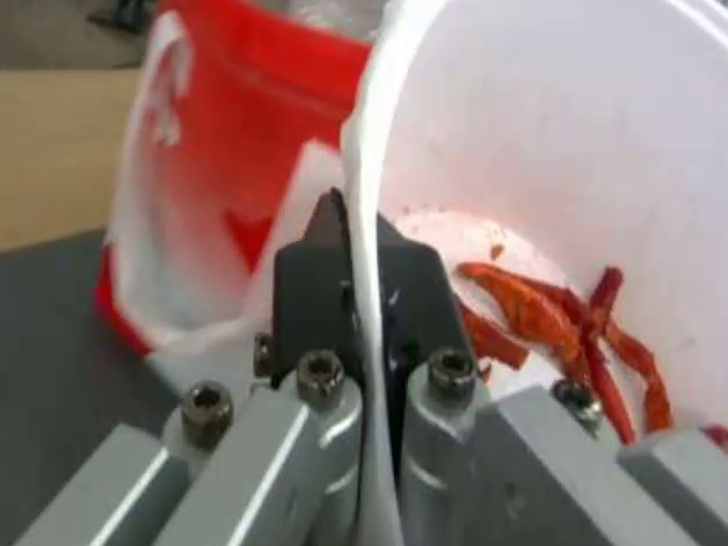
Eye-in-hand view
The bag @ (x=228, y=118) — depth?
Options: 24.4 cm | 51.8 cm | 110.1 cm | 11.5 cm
24.4 cm

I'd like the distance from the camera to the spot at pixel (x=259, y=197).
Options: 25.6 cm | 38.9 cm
25.6 cm

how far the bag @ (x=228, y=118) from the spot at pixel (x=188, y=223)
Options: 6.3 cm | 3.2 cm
6.3 cm

